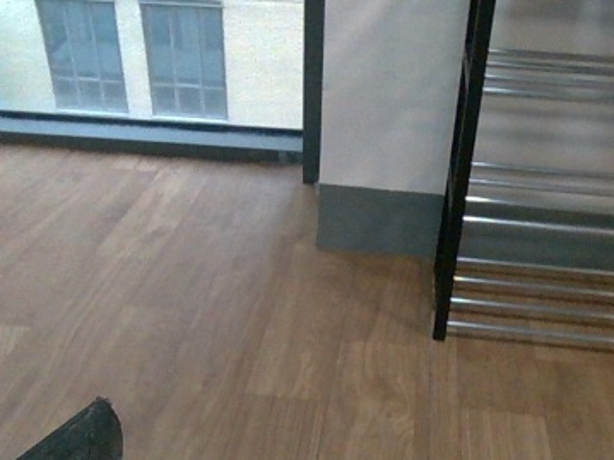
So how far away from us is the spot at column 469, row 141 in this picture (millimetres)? ~821 millimetres
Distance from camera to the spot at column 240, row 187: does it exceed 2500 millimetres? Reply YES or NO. NO
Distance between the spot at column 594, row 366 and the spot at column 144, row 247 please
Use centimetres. ~74.5 centimetres
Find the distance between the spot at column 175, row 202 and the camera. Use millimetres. ~1351 millimetres
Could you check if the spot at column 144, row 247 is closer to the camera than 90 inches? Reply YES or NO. YES
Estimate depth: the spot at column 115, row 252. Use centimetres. ~117.7 centimetres
